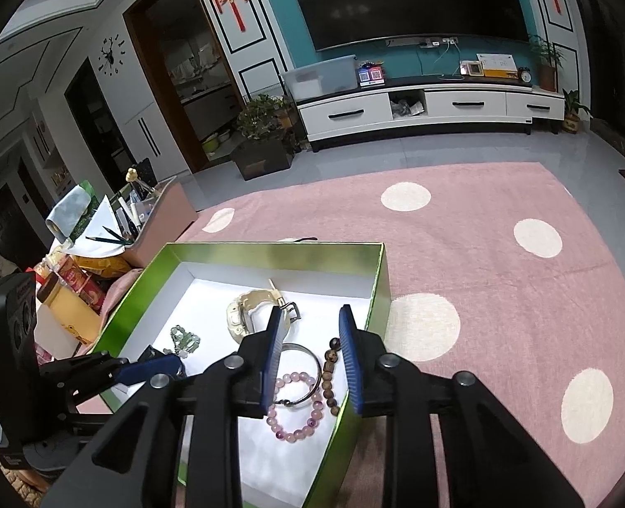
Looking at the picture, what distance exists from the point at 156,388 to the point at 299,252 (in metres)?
0.171

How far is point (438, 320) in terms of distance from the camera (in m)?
0.199

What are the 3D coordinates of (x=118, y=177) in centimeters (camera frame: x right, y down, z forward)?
(-296.6, -114.2, 293.0)

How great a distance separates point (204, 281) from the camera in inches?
13.07

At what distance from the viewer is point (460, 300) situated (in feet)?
0.670

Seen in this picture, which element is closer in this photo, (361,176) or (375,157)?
(361,176)

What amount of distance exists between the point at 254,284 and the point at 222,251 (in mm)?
54

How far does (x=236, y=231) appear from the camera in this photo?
406mm

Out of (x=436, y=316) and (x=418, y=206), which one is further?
(x=418, y=206)

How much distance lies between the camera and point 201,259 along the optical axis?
0.292 meters

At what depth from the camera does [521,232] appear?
22.7 centimetres

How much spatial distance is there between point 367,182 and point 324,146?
1.479 meters

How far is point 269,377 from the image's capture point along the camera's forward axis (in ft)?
0.262

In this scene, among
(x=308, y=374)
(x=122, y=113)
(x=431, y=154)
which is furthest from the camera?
(x=122, y=113)

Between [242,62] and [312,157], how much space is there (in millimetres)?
1008

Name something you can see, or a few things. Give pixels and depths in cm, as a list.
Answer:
- pink dotted rug [482,244]: 23.7 cm

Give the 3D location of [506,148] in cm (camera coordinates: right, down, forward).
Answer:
(121.1, -64.9, 114.3)

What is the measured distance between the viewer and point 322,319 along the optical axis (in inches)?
9.37
